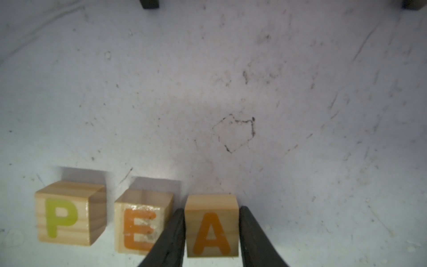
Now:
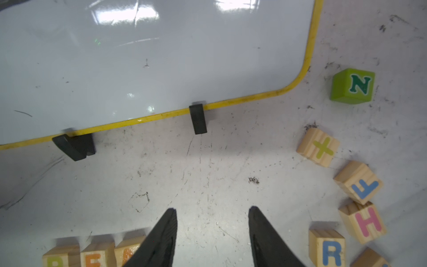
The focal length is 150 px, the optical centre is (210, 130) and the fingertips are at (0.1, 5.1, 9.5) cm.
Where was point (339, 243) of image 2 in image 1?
out of view
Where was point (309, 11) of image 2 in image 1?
out of view
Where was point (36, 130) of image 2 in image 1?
out of view
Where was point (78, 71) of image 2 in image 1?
out of view
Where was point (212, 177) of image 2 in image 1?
[388, 118]
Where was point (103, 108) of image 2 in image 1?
out of view
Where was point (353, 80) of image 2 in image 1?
out of view
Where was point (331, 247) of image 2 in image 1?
out of view
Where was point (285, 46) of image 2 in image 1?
out of view
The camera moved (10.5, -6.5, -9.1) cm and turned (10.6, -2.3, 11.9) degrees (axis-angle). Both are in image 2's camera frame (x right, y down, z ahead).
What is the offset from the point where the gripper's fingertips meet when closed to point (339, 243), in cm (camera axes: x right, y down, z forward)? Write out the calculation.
Same point in image 1: out of view, so can't triangulate
Depth ≈ 15.6 cm
Right of the camera ≈ 13.4 cm
Down from the camera ≈ 11.0 cm
From the fingertips = (right, down, depth) - fingertips = (13.4, 11.0, 15.6) - (0.1, 5.1, 9.5) = (13.3, 5.9, 6.1) cm
Between the fingers? no
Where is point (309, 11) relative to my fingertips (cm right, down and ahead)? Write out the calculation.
Same point in image 1: out of view, so can't triangulate
Depth ≈ 11.0 cm
Right of the camera ≈ 7.3 cm
Down from the camera ≈ -8.2 cm
From the fingertips = (right, down, depth) - fingertips = (7.3, -8.2, 11.0) - (0.1, 5.1, 9.5) = (7.2, -13.3, 1.5) cm
Between the fingers? no
